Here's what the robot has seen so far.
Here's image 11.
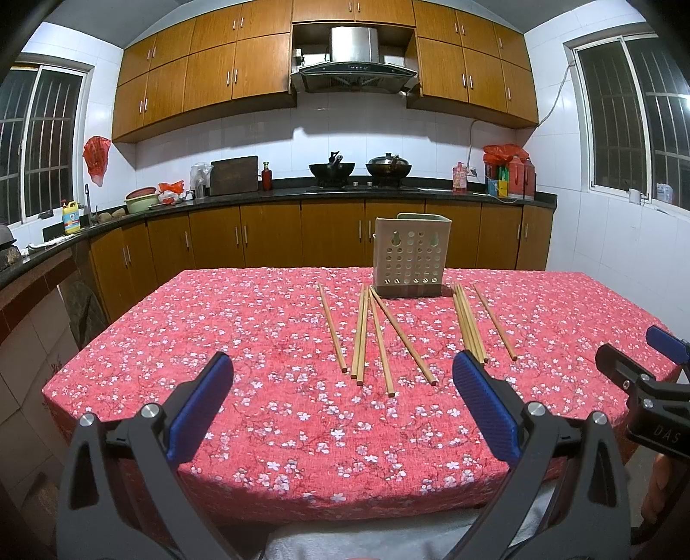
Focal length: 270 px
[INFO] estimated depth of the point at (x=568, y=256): 144.5 cm
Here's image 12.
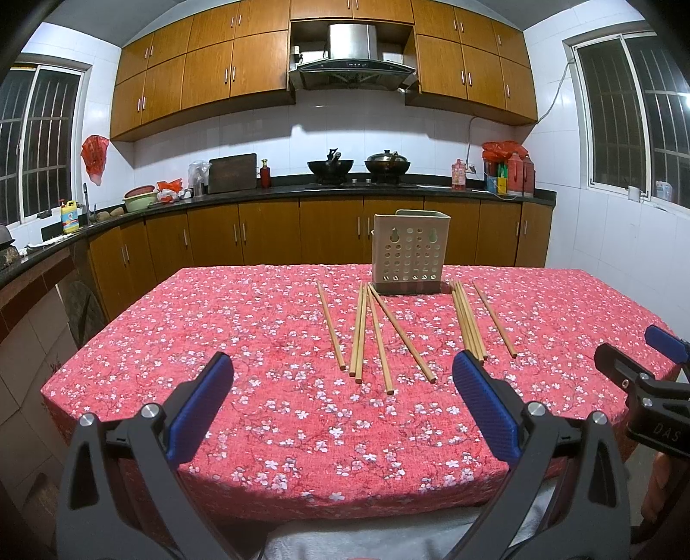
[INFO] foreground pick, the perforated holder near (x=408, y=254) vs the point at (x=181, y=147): the perforated holder near (x=408, y=254)
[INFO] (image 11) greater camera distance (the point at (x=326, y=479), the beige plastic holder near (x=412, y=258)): the beige plastic holder near (x=412, y=258)
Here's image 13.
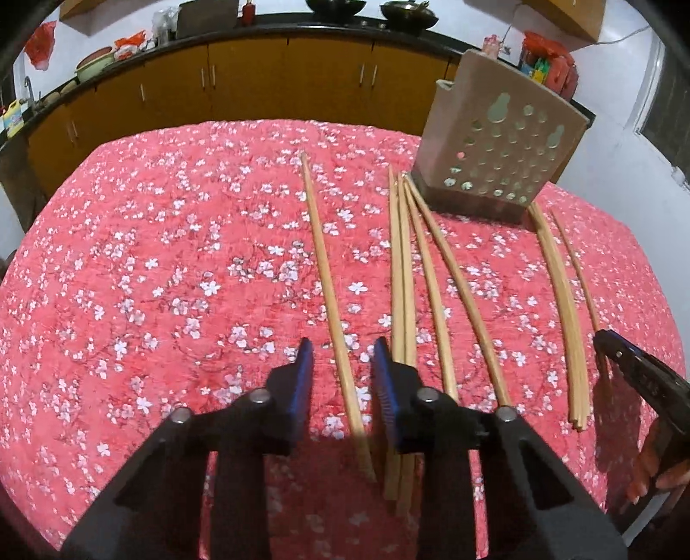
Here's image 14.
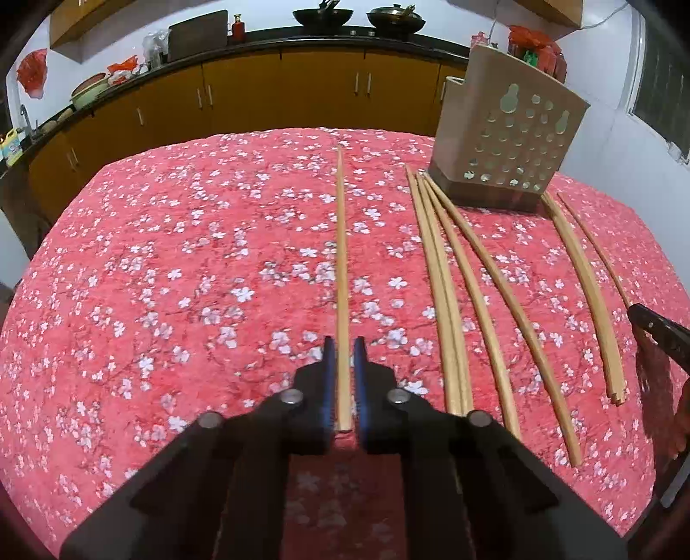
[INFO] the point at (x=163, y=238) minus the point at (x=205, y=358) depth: 5.1 cm
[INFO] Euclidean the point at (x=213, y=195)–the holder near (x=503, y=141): 25.0 cm
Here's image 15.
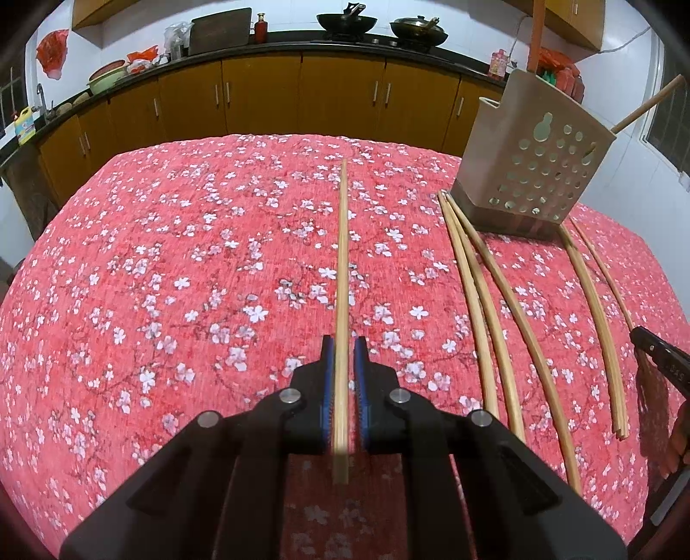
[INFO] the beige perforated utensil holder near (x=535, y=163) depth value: 15.1 cm
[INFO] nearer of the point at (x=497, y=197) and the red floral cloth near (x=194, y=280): the red floral cloth near (x=194, y=280)
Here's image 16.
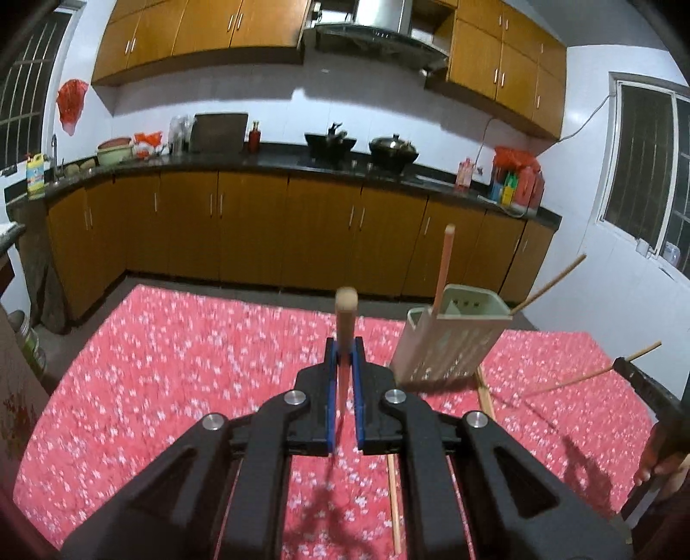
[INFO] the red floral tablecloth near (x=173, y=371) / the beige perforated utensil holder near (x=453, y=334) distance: 36.1 cm
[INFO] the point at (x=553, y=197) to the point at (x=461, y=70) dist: 119.7 cm
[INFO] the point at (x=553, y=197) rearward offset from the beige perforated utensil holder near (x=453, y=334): 124.7 cm
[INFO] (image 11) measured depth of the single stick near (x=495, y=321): 37.0 cm
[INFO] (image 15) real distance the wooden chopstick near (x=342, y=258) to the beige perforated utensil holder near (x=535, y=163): 16.8 cm
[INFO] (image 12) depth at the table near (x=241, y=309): 41.2 cm
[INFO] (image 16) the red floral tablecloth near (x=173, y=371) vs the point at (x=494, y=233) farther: the point at (x=494, y=233)
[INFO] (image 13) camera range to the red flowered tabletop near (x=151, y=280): 14.3 cm
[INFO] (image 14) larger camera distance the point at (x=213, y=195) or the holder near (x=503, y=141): the point at (x=213, y=195)
